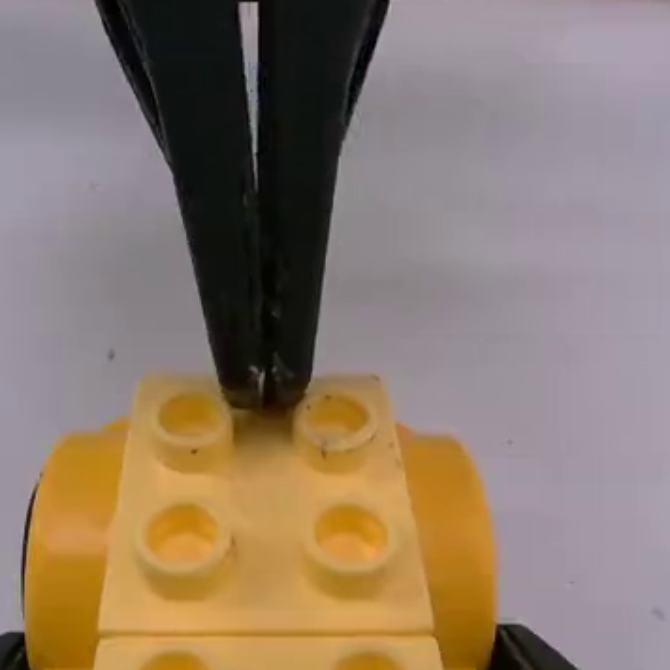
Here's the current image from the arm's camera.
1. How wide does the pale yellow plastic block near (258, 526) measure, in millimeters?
34
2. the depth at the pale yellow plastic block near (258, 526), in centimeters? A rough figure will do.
8
